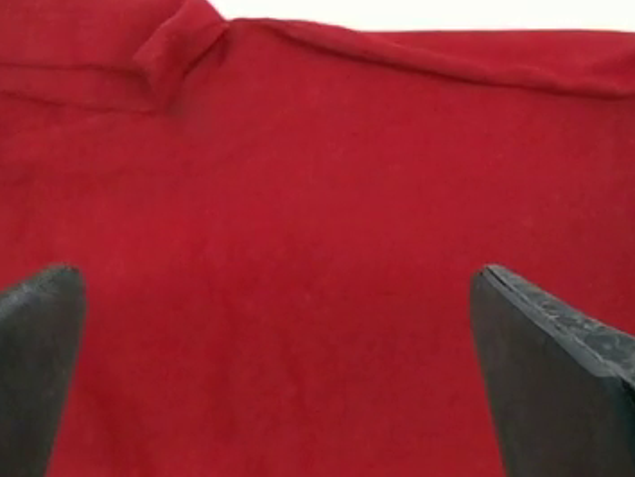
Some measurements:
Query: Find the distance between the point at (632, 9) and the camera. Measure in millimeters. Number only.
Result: 371
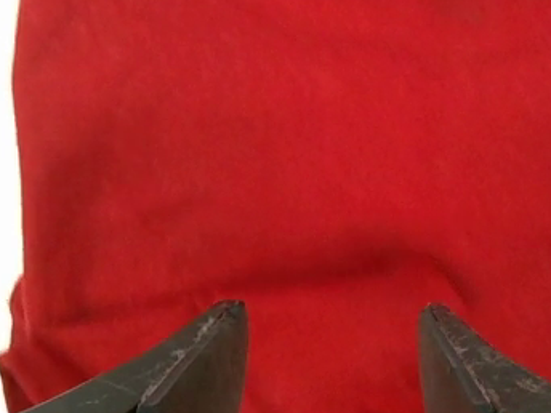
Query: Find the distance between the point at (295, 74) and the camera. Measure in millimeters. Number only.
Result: 247
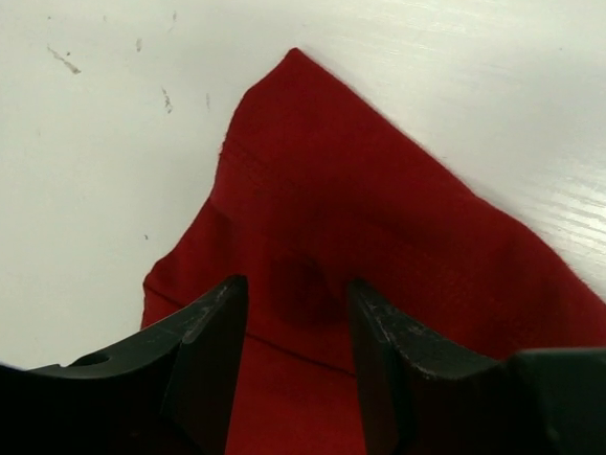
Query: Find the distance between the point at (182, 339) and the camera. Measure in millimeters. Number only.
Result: 87
